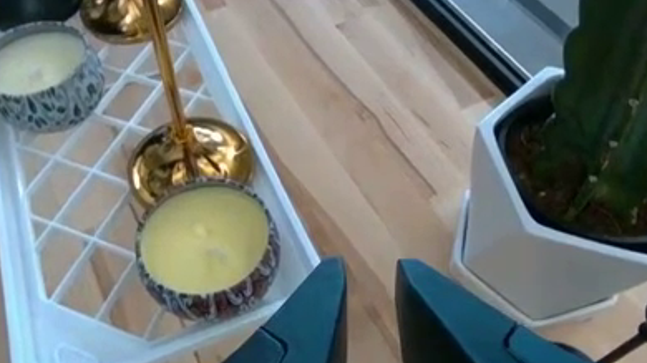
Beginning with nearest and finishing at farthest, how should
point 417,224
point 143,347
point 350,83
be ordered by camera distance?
1. point 143,347
2. point 417,224
3. point 350,83

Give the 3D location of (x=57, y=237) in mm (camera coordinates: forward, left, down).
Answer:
(433, 211, 45)

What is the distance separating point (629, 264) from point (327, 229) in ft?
0.742

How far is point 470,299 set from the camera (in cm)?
8.5

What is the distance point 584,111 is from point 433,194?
0.189m

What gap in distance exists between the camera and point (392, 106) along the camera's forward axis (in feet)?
1.713

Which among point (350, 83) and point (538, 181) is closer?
point (538, 181)

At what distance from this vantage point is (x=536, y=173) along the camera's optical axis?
0.324m

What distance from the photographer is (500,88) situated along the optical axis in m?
0.534

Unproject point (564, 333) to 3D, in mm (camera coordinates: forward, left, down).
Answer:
(394, -178, 112)

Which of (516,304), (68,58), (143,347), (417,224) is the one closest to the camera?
(143,347)

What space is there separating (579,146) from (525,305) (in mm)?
127

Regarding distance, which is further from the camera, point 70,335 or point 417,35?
point 417,35

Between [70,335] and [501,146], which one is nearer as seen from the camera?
[70,335]

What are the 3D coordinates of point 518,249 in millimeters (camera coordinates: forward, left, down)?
(312, -113, 39)

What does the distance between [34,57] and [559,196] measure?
305 mm

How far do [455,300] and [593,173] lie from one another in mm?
248

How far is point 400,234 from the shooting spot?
442 millimetres

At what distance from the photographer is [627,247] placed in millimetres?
285

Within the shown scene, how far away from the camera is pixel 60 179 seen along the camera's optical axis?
461 millimetres

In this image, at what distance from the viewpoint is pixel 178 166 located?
27.1 cm

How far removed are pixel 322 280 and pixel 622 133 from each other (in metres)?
0.230

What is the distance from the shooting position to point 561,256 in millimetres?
292
